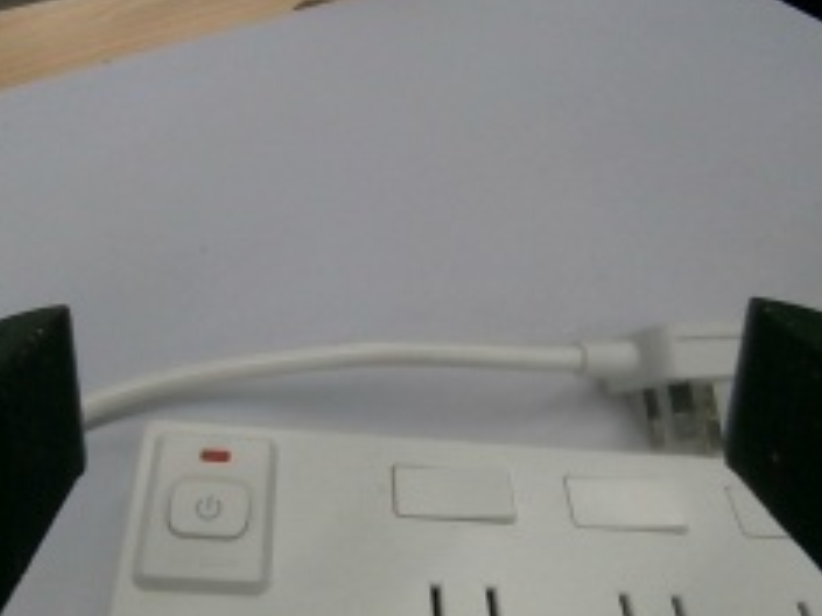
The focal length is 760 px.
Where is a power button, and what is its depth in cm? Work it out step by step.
Location: (208, 502)
Edge pixels: (169, 509), (246, 509)
Size in the image = 246 - 169 = 77 px
Real size: about 1.7 cm
Depth = focal length * real size / size in the image = 760 * 1.7 / 77 = 16.8 cm
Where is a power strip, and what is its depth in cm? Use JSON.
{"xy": [365, 572], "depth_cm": 16.9}
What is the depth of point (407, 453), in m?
0.191
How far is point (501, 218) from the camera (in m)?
0.295
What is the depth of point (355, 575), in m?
0.168
